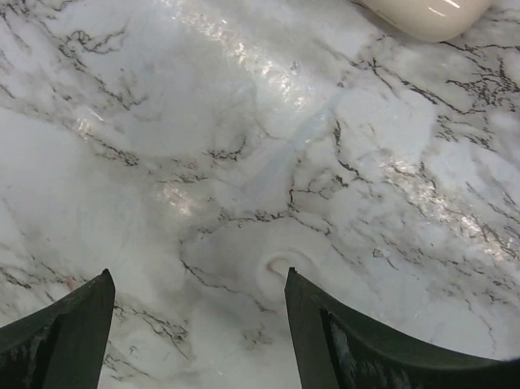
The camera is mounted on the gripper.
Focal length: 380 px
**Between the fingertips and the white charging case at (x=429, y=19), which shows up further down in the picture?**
the fingertips

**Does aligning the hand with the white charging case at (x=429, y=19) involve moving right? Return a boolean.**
true

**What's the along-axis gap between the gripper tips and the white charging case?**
2.5 in

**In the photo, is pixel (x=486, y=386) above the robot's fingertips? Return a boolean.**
false

